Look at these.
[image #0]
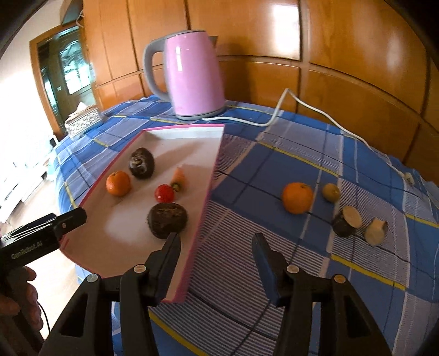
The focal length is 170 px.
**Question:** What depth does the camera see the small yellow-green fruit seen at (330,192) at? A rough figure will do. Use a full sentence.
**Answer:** The small yellow-green fruit seen at (330,192) is at a depth of 19 cm.

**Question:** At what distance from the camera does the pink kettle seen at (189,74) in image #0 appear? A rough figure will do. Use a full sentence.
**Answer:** The distance between the lens and the pink kettle seen at (189,74) in image #0 is 32 cm.

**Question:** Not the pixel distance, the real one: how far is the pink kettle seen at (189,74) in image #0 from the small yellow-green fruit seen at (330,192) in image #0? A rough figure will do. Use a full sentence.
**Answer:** The 3D distance between the pink kettle seen at (189,74) in image #0 and the small yellow-green fruit seen at (330,192) in image #0 comes to 38 cm.

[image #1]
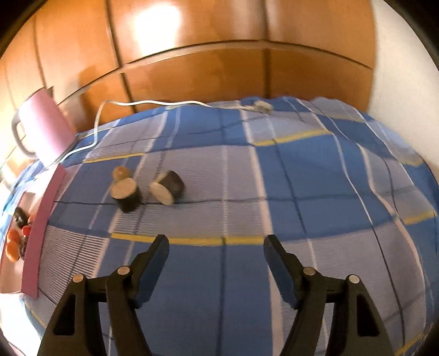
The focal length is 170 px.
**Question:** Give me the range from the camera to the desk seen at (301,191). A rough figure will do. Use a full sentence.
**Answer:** From where the picture was taken, the desk seen at (301,191) is about 18 cm away.

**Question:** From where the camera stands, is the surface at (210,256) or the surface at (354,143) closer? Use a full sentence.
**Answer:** When the surface at (210,256) and the surface at (354,143) are compared by distance to the camera, the closer is the surface at (210,256).

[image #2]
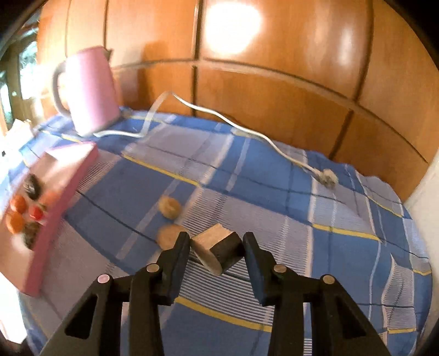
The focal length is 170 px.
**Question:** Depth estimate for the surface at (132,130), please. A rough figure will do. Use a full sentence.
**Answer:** The depth at the surface at (132,130) is 35 cm.

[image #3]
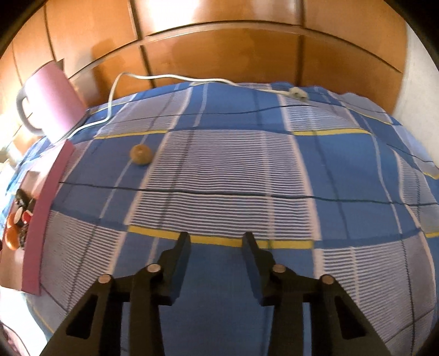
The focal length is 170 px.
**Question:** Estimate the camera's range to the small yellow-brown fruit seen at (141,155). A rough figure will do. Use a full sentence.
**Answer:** The camera is separated from the small yellow-brown fruit seen at (141,155) by 18 cm.

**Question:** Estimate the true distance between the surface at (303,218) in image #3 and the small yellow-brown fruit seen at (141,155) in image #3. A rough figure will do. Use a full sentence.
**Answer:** The distance of the surface at (303,218) in image #3 from the small yellow-brown fruit seen at (141,155) in image #3 is about 18 cm.

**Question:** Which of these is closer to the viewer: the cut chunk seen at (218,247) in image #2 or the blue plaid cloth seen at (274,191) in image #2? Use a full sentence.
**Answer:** Measured from the camera, the closer of the cut chunk seen at (218,247) in image #2 and the blue plaid cloth seen at (274,191) in image #2 is the cut chunk.

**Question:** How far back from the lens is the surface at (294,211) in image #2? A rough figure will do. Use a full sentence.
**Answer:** The surface at (294,211) in image #2 has a depth from the camera of 23 cm.

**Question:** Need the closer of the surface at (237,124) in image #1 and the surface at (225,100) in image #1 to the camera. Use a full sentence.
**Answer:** Between the surface at (237,124) in image #1 and the surface at (225,100) in image #1, the one closer to the camera is the surface at (237,124) in image #1.

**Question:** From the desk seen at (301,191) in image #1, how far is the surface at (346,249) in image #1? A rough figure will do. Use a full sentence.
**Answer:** The straight-line distance between the desk seen at (301,191) in image #1 and the surface at (346,249) in image #1 is 8 cm.

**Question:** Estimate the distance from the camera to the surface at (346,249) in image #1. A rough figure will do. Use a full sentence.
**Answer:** In camera coordinates, the surface at (346,249) in image #1 has a depth of 12 cm.

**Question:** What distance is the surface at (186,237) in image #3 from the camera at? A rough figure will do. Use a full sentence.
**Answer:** The surface at (186,237) in image #3 is at a depth of 11 cm.

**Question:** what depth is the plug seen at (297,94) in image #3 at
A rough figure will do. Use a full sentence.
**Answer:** The plug seen at (297,94) in image #3 sits 25 cm from the camera.

